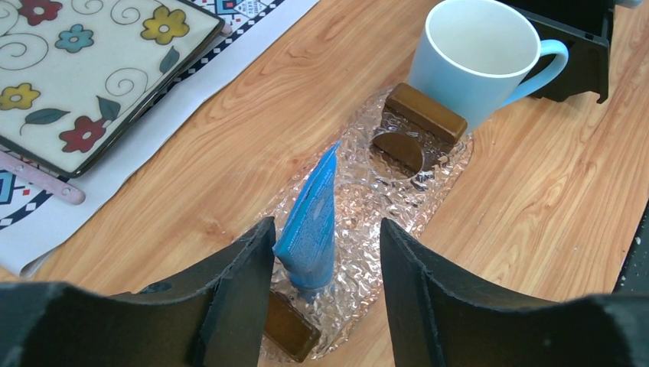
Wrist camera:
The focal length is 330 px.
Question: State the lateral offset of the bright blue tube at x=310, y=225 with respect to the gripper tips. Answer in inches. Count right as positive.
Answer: -0.2

